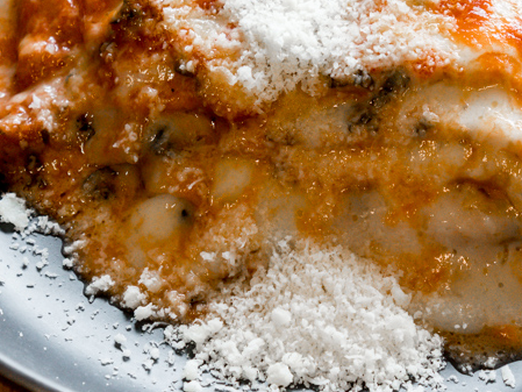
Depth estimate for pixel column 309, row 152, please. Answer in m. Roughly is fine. Approximately 0.24m.
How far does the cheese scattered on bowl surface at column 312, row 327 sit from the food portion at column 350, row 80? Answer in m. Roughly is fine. Best guess: 0.05m.
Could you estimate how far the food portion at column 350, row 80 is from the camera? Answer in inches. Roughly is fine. It's 9in away.
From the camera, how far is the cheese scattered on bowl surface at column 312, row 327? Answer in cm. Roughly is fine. About 23cm from the camera.
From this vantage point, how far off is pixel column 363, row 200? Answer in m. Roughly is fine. 0.24m, roughly.
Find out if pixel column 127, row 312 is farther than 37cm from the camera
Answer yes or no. No.
